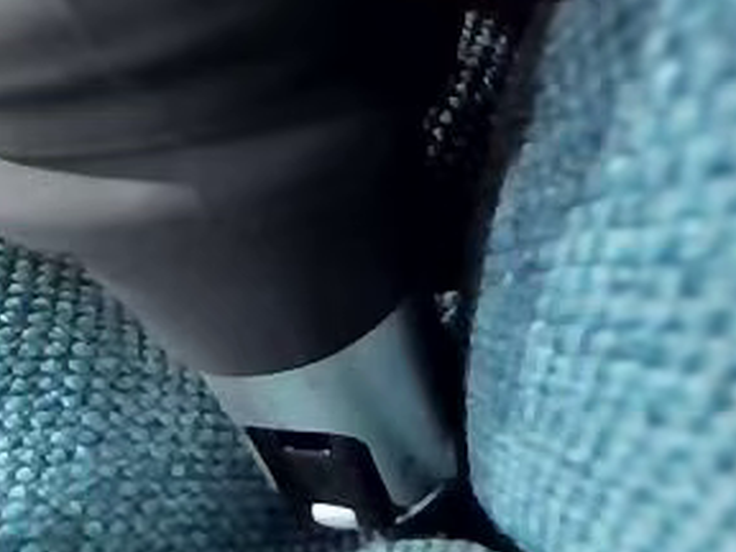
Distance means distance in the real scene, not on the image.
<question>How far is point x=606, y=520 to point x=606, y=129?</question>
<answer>3.2 cm.</answer>
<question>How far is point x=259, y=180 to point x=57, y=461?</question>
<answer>4.2 cm.</answer>
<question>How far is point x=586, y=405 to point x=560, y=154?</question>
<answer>2.0 cm.</answer>
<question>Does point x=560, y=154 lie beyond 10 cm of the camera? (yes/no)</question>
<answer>No.</answer>
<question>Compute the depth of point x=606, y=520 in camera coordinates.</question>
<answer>6.3 cm.</answer>
